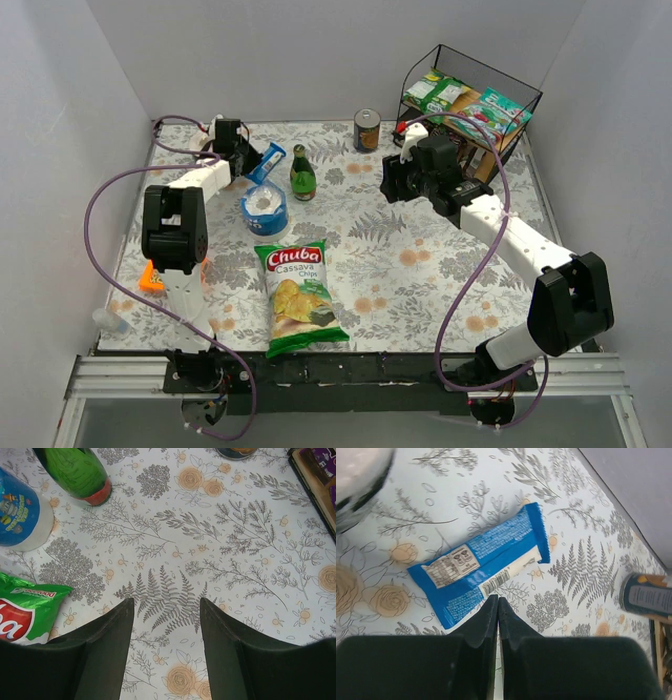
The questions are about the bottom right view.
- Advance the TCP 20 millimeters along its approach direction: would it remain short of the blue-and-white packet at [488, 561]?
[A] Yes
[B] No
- [A] Yes
